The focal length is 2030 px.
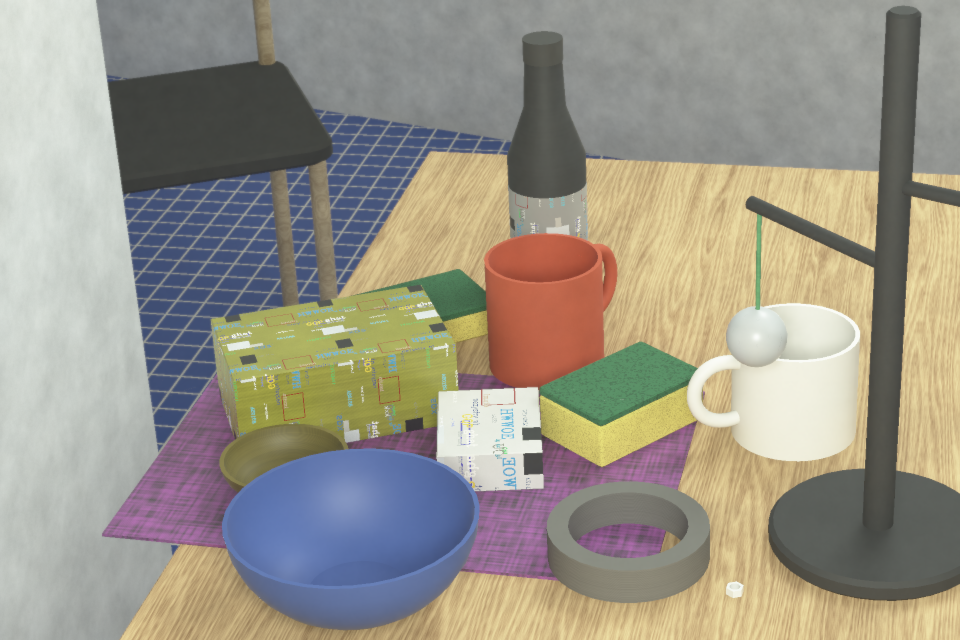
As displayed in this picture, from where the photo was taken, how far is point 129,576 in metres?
2.113

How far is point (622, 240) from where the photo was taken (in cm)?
172.6

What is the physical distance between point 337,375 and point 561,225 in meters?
0.231

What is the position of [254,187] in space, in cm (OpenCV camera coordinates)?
(-45.3, -26.6, 408.5)

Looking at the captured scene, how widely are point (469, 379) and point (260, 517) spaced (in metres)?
0.274

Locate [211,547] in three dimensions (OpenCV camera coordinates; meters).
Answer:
(-0.176, 0.149, 1.334)

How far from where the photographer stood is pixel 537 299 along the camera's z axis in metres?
1.461

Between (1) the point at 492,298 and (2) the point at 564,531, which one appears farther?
(1) the point at 492,298

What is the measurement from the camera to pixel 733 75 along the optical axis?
3923mm

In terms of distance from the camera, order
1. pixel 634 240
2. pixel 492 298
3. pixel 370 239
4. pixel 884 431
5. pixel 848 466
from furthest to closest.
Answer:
1. pixel 370 239
2. pixel 634 240
3. pixel 492 298
4. pixel 848 466
5. pixel 884 431

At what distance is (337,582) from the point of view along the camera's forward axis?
4.200 ft

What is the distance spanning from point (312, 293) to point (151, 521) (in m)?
2.291

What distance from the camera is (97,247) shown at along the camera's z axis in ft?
6.499

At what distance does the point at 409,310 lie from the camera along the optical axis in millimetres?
1478

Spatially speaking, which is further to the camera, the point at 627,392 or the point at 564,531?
the point at 627,392

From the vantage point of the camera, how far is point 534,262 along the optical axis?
1.540m

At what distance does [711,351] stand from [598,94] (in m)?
2.592
